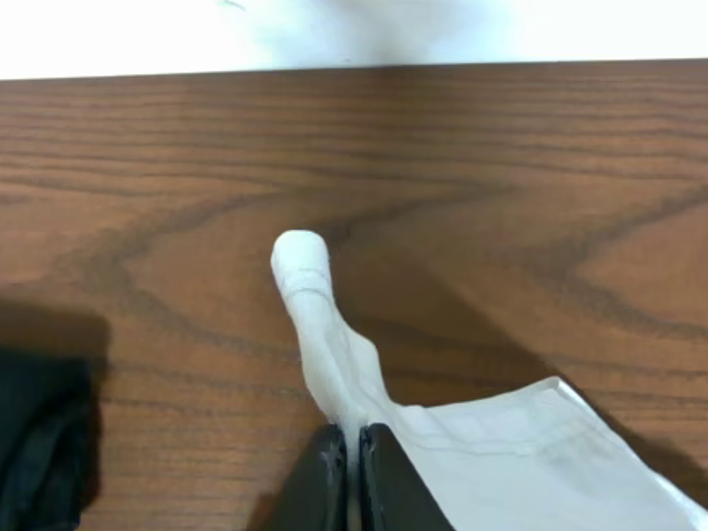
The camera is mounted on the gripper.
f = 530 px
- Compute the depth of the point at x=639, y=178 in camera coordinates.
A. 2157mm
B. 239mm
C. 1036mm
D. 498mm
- B.
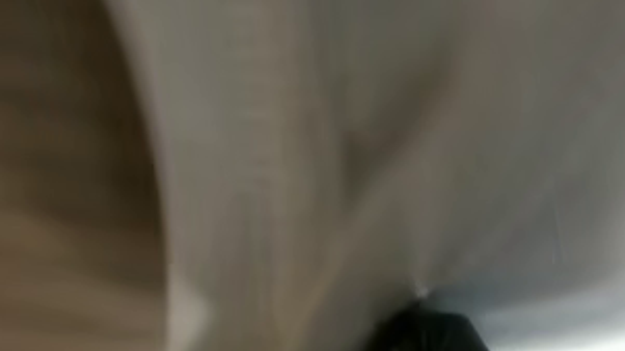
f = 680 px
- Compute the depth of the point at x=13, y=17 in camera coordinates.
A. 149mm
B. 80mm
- B.
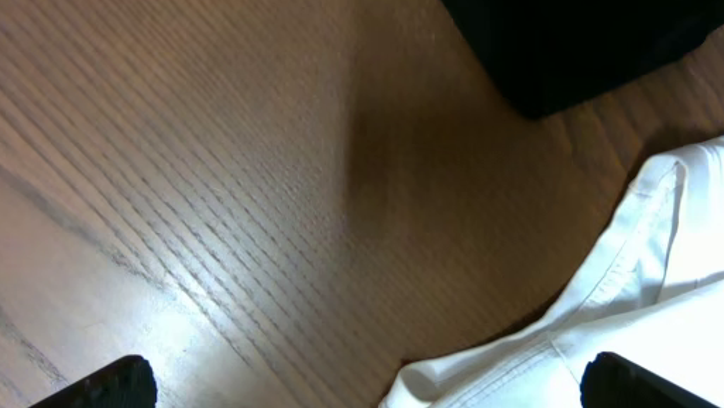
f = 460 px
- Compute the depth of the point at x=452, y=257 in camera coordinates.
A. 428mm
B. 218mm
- B.
